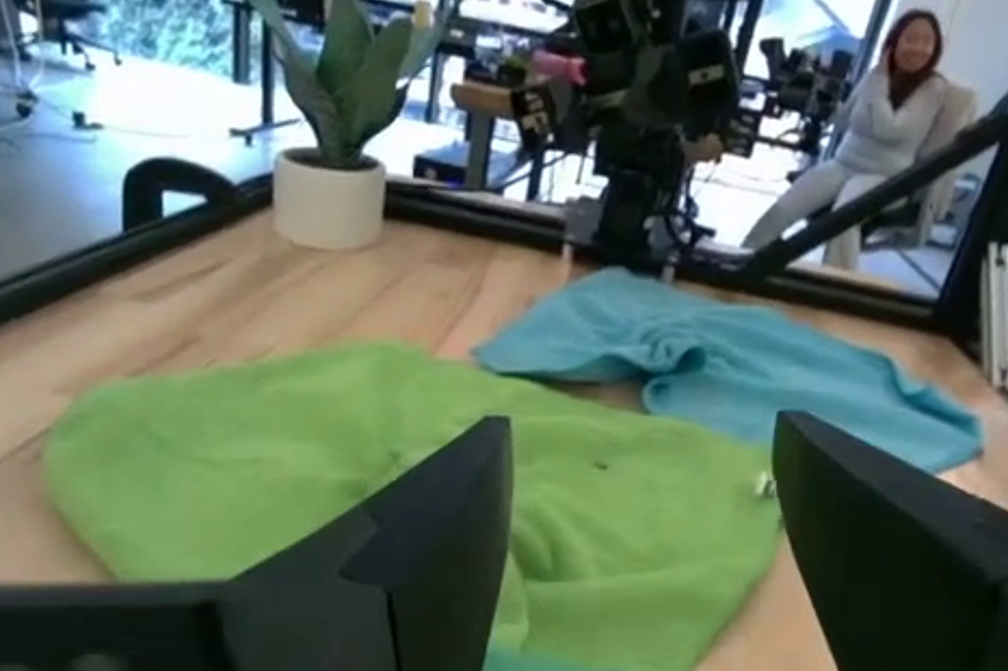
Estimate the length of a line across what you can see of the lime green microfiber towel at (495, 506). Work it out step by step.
Physical size ≈ 35.6 cm
Opposite edges: (57, 424), (771, 558)
Size in the image = √((771 - 57)² + (558 - 424)²) = 726 px
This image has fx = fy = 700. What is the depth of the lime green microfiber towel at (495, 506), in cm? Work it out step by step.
Depth = focal length × physical size / size in the image = 700 × 35.6 / 726 = 34.3 cm
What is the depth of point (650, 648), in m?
0.294
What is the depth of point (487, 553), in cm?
8.7
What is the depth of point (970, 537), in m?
0.065
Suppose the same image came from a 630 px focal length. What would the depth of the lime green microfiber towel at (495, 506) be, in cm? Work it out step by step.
Depth = focal length × physical size / size in the image = 630 × 35.6 / 726 = 30.9 cm
